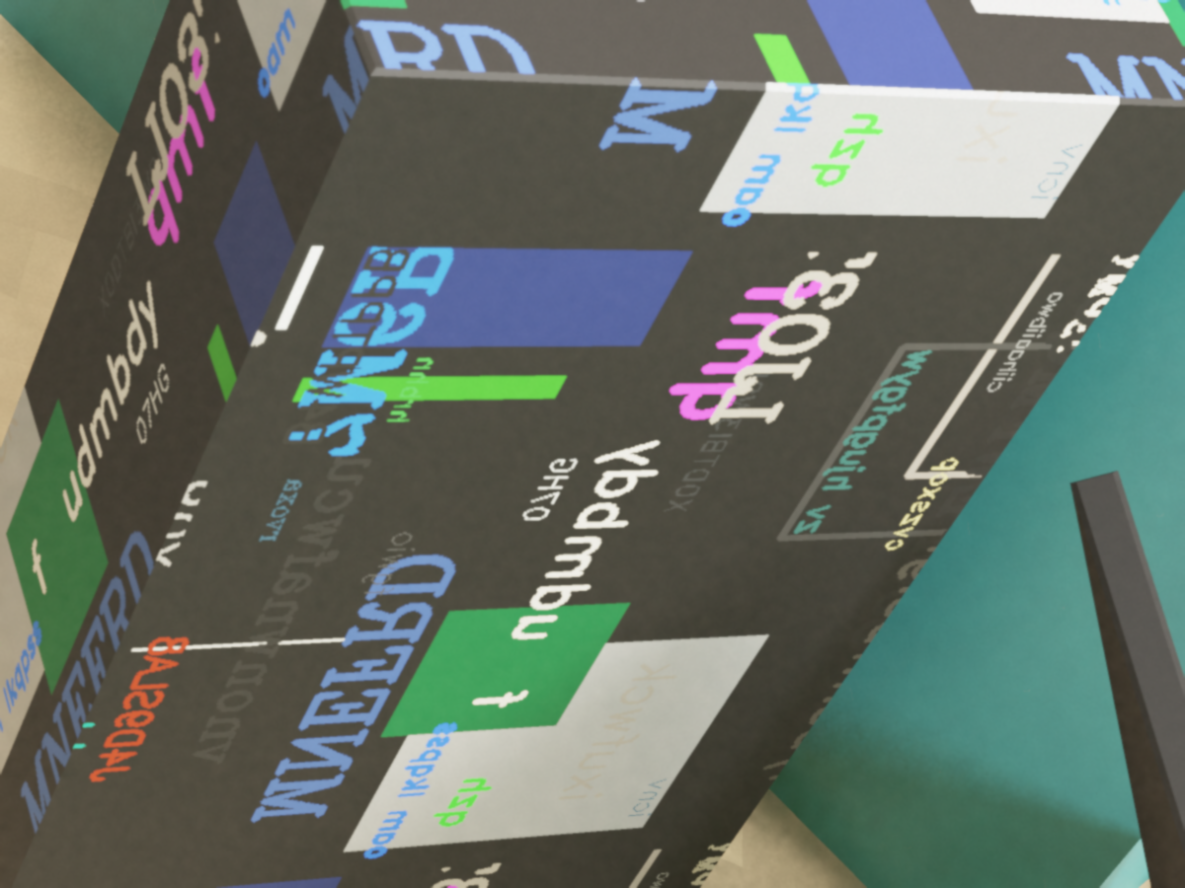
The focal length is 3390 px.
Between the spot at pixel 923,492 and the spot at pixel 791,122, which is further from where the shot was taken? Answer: The spot at pixel 923,492.
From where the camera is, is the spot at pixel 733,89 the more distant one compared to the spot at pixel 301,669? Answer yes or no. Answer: No.
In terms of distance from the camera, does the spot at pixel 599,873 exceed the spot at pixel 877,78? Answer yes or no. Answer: Yes.
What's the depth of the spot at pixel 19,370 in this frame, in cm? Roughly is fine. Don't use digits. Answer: Seventy-one centimetres.
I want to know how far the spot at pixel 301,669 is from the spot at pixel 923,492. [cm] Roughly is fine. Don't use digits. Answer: Eleven centimetres.
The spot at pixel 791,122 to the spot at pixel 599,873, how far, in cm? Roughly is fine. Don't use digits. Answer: Twenty-one centimetres.
